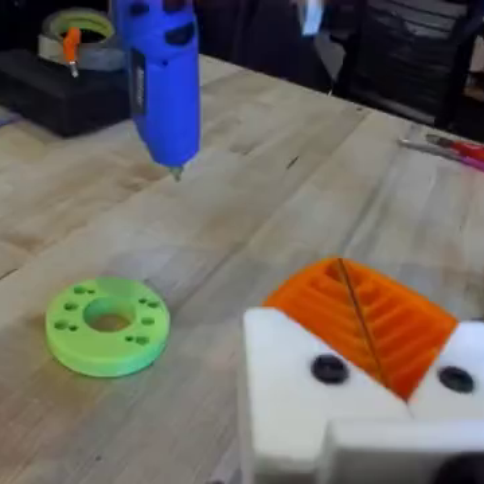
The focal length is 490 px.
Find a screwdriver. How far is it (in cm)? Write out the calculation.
Pixel: (160, 77)
Opposite edges: (129, 92), (199, 80)
Size in the image = sqrt((199 - 129)^2 + (92 - 80)^2) = 71 px
True size: about 4.4 cm
Distance from the camera = focal length * true size / size in the image = 490 * 4.4 / 71 = 30.4 cm
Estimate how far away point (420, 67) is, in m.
1.665
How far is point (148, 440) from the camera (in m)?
0.308
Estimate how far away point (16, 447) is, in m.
0.290
